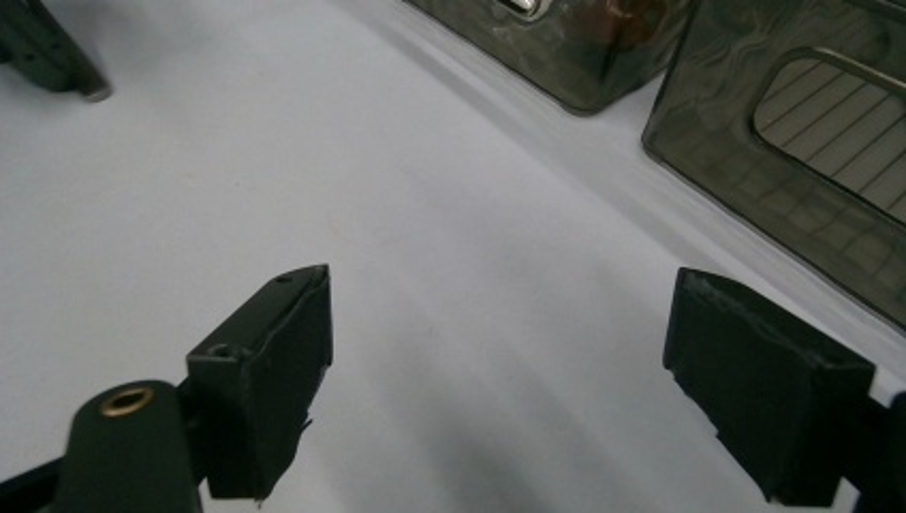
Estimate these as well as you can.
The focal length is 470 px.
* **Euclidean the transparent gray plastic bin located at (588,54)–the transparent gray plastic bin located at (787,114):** 3.7 inches.
